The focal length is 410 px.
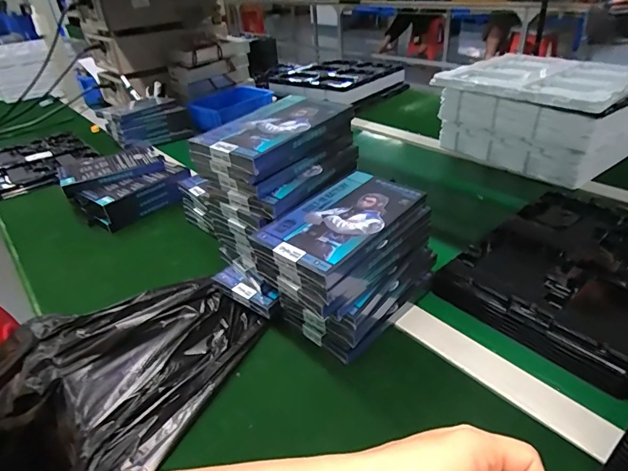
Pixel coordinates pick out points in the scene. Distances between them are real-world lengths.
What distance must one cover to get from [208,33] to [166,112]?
1.100 ft

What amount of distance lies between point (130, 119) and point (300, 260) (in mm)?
771

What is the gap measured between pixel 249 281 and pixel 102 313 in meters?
0.166

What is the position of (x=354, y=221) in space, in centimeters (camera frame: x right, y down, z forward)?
(3.9, -1.4, 40.0)

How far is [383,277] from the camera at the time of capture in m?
0.422

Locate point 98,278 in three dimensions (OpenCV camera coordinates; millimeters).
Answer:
(-333, 66, 640)

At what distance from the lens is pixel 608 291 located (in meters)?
0.438

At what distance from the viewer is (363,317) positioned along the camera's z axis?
40.5 cm

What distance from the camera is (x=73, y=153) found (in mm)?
950

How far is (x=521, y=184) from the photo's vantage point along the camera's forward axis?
77.2 centimetres

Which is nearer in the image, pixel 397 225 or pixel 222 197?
pixel 397 225

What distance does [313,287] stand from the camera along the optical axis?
1.175 feet

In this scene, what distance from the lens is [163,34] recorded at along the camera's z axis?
3.741 ft

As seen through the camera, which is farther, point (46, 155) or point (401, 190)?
point (46, 155)

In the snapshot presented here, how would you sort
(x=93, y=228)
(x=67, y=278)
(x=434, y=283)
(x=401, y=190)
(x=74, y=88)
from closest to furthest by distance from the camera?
(x=401, y=190), (x=434, y=283), (x=67, y=278), (x=93, y=228), (x=74, y=88)

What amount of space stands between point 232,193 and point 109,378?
0.228 metres

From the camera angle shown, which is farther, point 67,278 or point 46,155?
point 46,155

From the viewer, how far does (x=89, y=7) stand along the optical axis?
3.398 feet

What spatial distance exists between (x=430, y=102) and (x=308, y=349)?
2.766ft

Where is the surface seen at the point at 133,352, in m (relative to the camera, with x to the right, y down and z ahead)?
(-0.196, 0.127, 0.450)

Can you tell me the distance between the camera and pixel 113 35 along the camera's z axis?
3.371 ft

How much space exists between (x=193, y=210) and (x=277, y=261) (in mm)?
322

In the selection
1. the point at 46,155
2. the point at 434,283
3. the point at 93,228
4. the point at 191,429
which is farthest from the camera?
the point at 46,155
